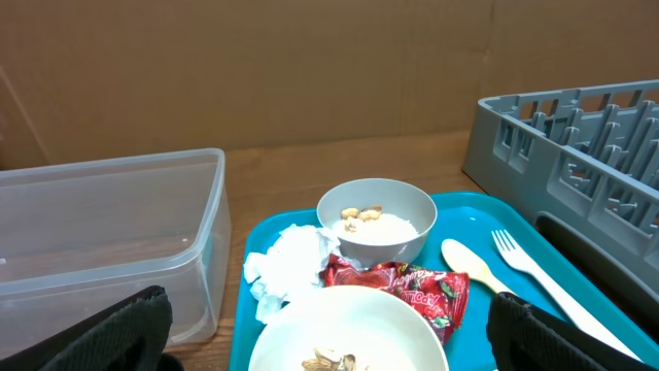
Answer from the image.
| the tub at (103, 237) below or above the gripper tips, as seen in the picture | above |
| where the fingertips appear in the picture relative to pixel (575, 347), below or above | above |
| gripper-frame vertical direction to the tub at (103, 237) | down |
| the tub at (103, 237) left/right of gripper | left |
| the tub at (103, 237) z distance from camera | 38 centimetres |
